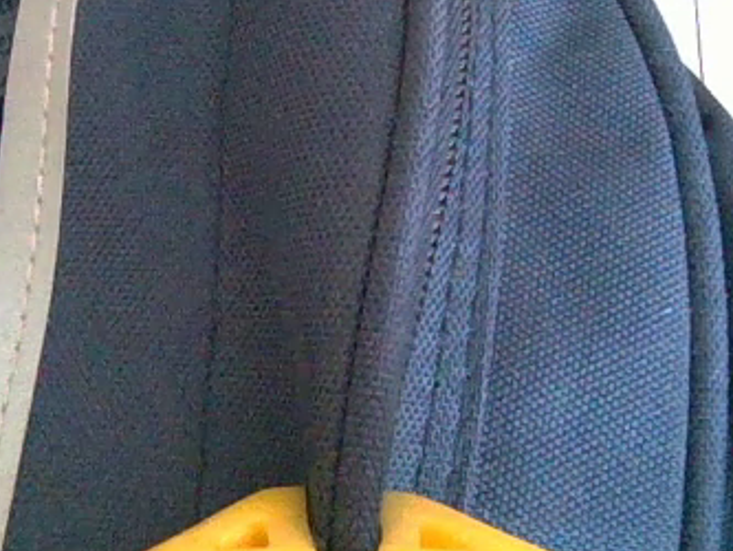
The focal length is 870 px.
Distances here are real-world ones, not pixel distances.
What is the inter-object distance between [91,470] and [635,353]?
6.8cm

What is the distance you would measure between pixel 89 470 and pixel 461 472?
4.4 centimetres

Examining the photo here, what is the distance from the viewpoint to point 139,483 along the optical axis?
0.10m

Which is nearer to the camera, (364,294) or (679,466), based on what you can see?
(364,294)

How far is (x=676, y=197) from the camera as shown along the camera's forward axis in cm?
11.6

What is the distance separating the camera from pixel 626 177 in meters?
0.11

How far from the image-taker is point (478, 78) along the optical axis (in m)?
0.10

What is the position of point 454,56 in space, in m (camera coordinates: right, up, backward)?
(0.009, 0.024, -0.094)

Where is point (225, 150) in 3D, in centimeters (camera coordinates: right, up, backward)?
(-1.8, 1.5, -10.7)

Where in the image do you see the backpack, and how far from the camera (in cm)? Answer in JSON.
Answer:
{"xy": [546, 243], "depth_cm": 10.7}

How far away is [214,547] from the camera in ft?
0.26

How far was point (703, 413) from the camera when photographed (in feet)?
0.37

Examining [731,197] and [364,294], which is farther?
[731,197]

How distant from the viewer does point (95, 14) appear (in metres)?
0.11

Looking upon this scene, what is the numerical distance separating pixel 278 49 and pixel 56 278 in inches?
1.58

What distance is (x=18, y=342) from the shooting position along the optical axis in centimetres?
10.7
